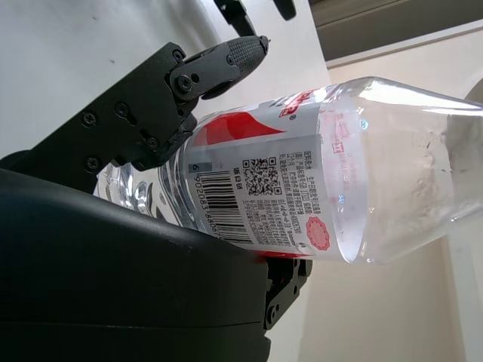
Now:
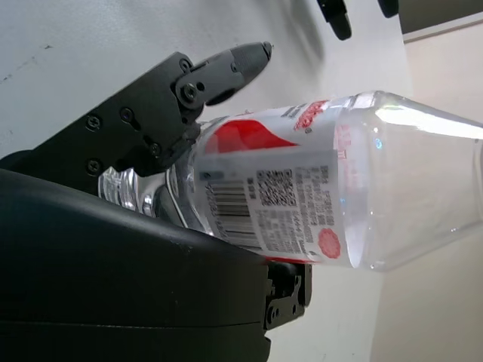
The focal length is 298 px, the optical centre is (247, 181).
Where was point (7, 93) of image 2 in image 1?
out of view
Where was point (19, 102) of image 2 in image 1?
out of view
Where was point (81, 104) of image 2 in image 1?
out of view
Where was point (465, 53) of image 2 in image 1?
[375, 75]
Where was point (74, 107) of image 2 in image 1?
out of view
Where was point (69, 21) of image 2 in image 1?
out of view
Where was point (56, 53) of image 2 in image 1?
out of view
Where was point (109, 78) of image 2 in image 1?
out of view
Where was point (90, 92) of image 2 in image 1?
out of view
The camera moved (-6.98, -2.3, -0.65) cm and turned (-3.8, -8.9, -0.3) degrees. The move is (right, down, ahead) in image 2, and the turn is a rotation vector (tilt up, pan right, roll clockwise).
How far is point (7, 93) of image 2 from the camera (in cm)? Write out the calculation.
Same point in image 1: out of view, so can't triangulate
Estimated depth ≈ 11.7 cm
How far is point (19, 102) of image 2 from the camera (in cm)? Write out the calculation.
Same point in image 1: out of view, so can't triangulate
Estimated depth ≈ 12.0 cm
